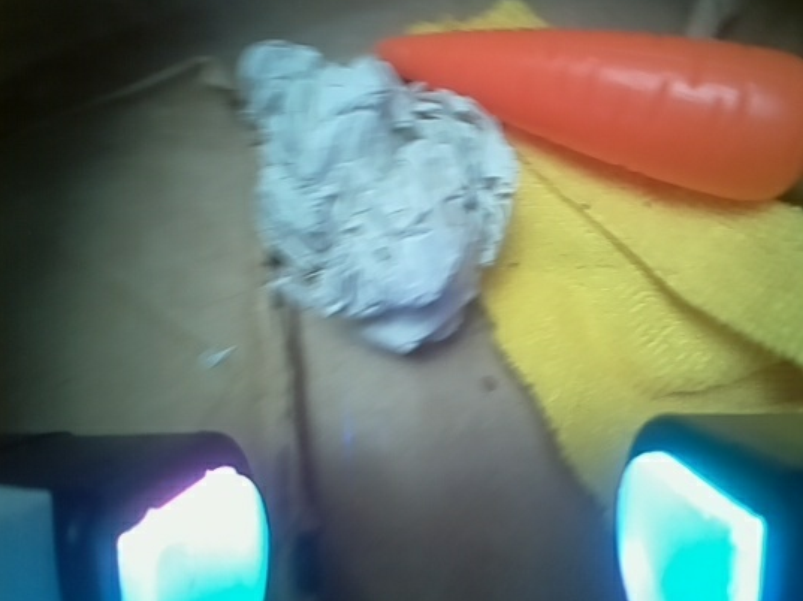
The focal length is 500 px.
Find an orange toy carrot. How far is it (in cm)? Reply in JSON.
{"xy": [722, 118], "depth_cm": 8.9}
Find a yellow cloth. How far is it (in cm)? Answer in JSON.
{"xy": [643, 298], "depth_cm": 10.6}
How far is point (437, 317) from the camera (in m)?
0.09
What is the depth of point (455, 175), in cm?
8.4
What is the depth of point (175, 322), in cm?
11.4
